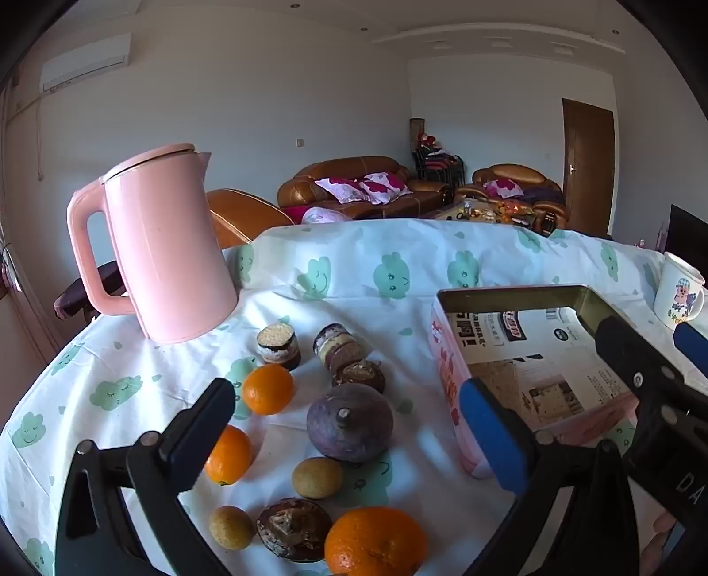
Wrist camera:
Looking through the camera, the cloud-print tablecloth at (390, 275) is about 0.33 m away.
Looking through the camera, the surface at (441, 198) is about 3.16 m away.
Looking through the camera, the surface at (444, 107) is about 3.41 m away.
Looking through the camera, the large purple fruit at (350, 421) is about 0.13 m away.
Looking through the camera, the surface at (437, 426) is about 0.16 m away.
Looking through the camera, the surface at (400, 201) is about 2.63 m away.
